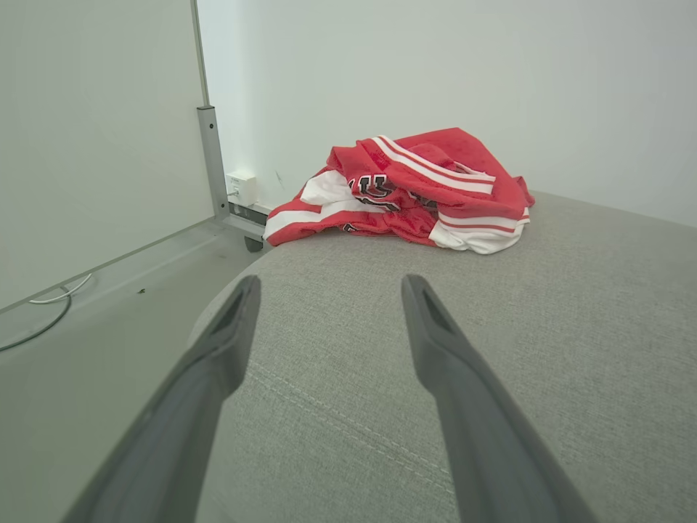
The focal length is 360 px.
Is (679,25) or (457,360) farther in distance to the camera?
(679,25)

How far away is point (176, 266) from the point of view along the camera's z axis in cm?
97.2

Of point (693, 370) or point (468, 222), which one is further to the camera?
point (468, 222)

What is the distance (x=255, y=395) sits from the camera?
0.838ft

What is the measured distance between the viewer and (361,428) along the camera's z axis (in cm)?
22.7

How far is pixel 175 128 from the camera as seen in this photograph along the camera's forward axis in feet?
2.836

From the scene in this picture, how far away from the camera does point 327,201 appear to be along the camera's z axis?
16.26 inches

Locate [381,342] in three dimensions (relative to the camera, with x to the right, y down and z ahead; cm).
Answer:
(2.6, 6.3, 27.1)

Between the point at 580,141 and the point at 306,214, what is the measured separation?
0.539 meters

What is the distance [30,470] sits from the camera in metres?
0.465

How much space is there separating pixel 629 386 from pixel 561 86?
58.6cm

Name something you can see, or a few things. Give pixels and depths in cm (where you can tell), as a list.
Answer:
- garment (407, 193): 35.7 cm
- loose cable (17, 343)

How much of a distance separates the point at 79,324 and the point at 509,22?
1.056 metres

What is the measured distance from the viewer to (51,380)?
2.001ft

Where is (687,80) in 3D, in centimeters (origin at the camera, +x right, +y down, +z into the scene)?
(51.9, -27.6, 54.7)

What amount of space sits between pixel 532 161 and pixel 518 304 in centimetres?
51.3

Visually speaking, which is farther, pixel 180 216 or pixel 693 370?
pixel 180 216

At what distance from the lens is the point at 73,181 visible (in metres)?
0.705
